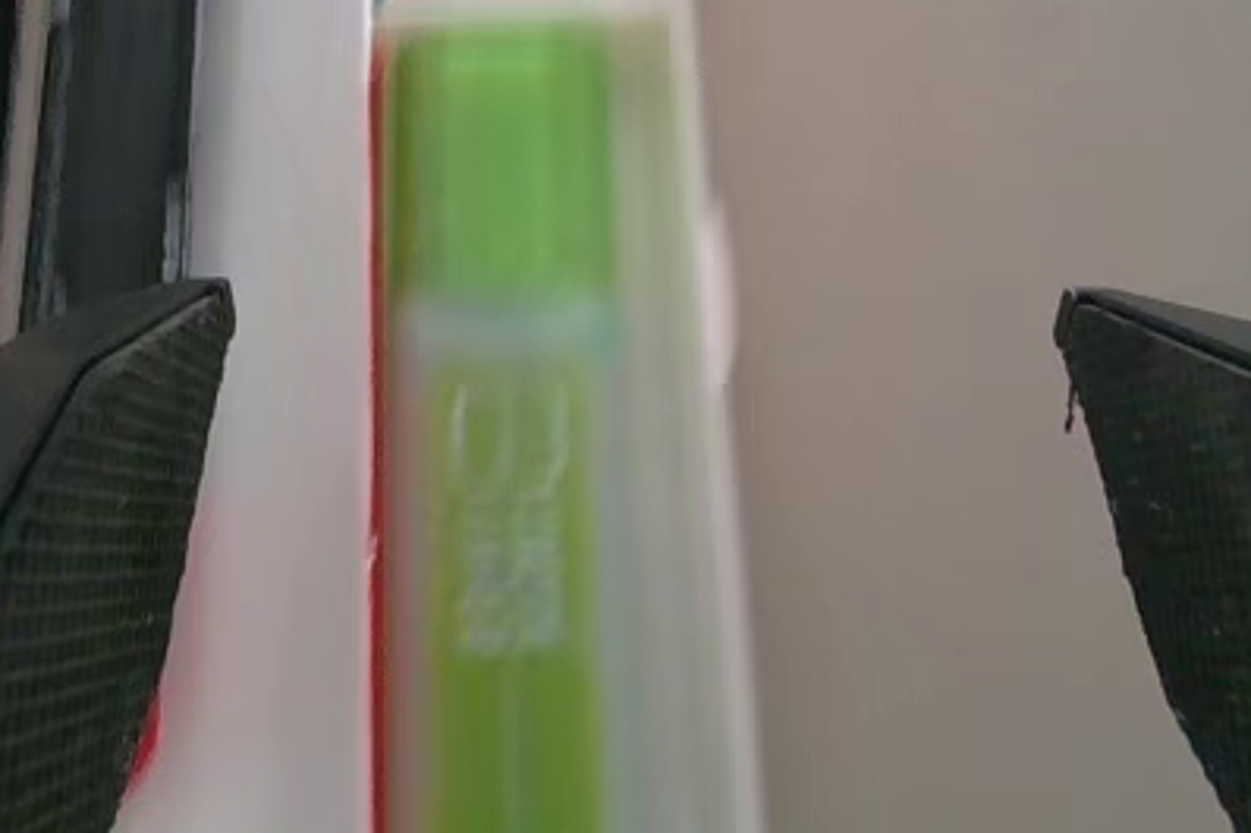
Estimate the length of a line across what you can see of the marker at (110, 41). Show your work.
Real size ~ 1.8 cm
Edge pixels: (49, 36), (196, 50)
Apparent size = sqrt((196 - 49)**2 + (50 - 36)**2) = 148 px
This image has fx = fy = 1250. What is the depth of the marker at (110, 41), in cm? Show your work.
Distance = focal length * real size / apparent size = 1250 * 1.8 / 148 = 15.2 cm
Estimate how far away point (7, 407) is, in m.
0.071
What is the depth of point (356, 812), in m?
0.128
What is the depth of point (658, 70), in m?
0.153
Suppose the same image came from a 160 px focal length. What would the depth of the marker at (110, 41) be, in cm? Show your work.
Distance = focal length * real size / apparent size = 160 * 1.8 / 148 = 1.9 cm
